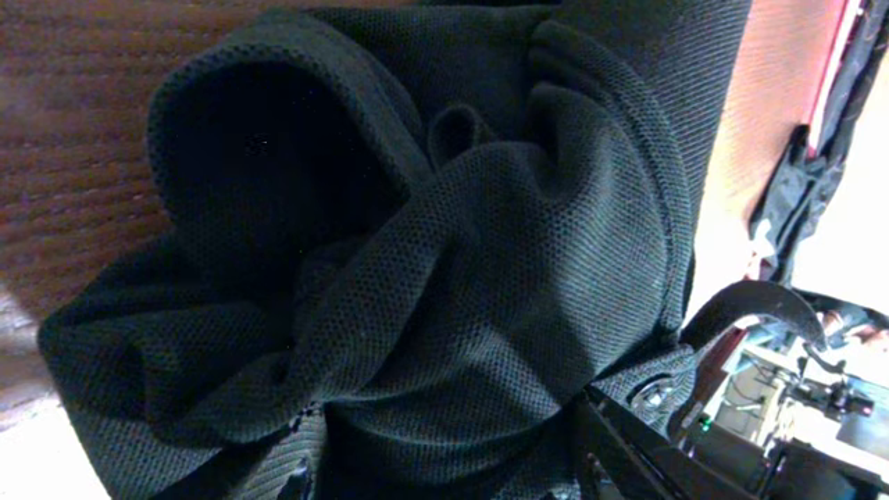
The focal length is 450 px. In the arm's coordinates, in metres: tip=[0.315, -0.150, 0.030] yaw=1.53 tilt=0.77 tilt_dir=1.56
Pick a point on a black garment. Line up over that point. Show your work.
Black garment: at (479, 245)
Going straight down, the gripper lands at: (443, 410)
Error right in the picture ≈ 0.002 m
Error up in the picture ≈ 0.040 m
Picture right, in the arm's axes = (cos(yaw), sin(yaw)) = (cos(1.53), sin(1.53)) = (0.041, 0.999)
Picture up, in the arm's axes = (-sin(yaw), cos(yaw)) = (-0.999, 0.041)
Move = error right × picture right + error up × picture up = 0.002 × (0.041, 0.999) + 0.040 × (-0.999, 0.041) = (-0.040, 0.004) m
Goal = tip + move = (0.315, -0.150) + (-0.040, 0.004) = (0.275, -0.146) m
Distance to move = √((-0.040)² + 0.004²) = 0.040 m
Already lined up (within 0.02 m)? 0.040 ≥ 0.02, so no
